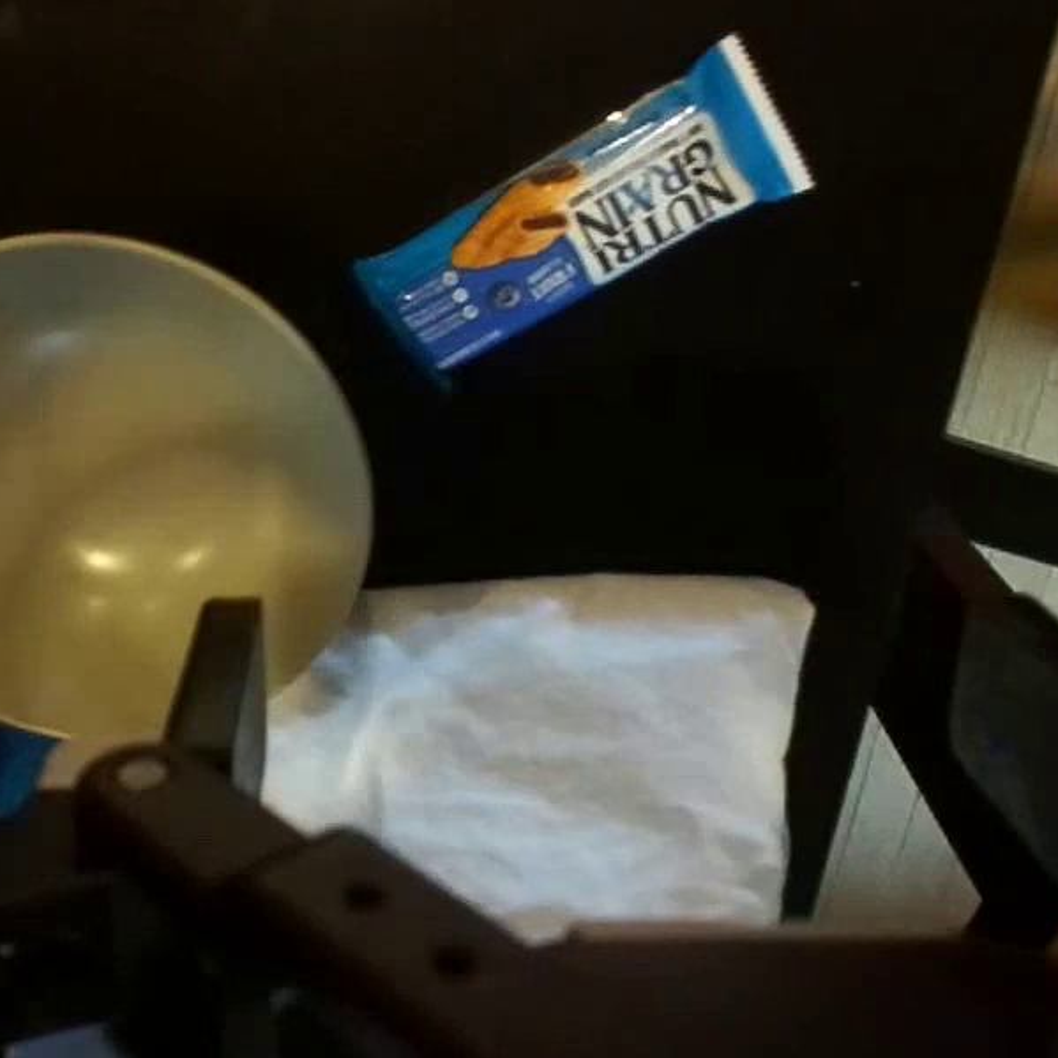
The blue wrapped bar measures 1.7 in across.
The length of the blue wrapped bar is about 5.2 in.
